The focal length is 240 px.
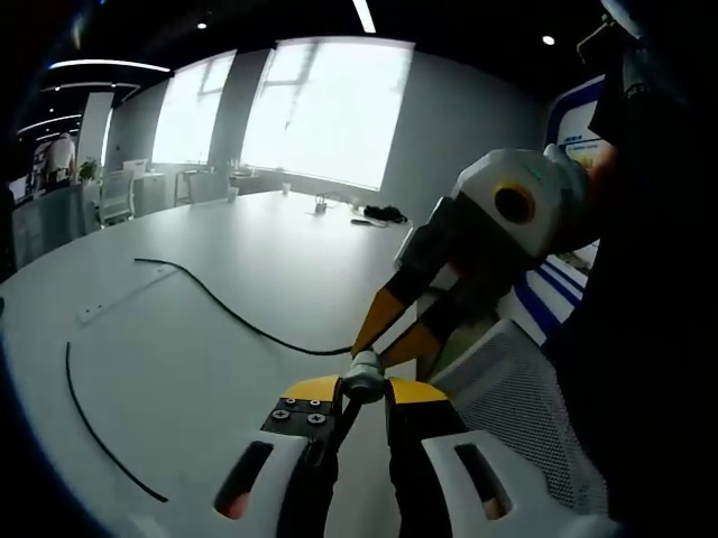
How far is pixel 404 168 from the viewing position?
7.168 ft

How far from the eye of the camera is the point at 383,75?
1.905 m

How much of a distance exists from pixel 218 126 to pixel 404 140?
8.543 feet

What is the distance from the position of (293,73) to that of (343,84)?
740mm

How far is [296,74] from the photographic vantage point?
6.778 feet

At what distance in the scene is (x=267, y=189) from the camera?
102.09 inches

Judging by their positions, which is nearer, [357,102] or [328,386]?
[328,386]

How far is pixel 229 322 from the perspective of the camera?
1.192 ft

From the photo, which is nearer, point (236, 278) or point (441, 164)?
point (236, 278)

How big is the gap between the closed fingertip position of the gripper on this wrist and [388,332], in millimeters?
346

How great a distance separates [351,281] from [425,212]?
1.894 meters

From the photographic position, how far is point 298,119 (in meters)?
2.277

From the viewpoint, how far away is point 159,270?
0.423 m

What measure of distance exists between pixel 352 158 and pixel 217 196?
1.528 metres

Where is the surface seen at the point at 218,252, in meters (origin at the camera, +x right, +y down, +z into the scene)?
(-0.416, -0.054, 0.590)

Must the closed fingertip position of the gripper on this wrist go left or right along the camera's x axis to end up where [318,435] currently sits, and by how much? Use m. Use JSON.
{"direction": "left", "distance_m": 0.019}

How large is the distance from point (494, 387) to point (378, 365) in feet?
0.728

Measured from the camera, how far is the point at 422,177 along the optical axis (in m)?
2.174

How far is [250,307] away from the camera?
1.376ft

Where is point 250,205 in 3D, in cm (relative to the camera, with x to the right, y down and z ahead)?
(-64.3, -37.8, 121.4)

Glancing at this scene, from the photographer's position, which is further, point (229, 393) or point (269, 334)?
point (269, 334)

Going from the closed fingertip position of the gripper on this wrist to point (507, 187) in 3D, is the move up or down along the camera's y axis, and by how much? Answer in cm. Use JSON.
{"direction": "up", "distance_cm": 10.7}

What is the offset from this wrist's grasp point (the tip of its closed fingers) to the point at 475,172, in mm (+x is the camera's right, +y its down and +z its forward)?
(67, -121, 13)

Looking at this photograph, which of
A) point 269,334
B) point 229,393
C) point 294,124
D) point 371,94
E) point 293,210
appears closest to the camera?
point 229,393

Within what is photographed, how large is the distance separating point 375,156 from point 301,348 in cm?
234.0

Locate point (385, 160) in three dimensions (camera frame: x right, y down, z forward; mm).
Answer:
(228, -1147, 2261)

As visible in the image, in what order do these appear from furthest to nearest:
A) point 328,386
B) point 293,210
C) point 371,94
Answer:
point 371,94 → point 293,210 → point 328,386
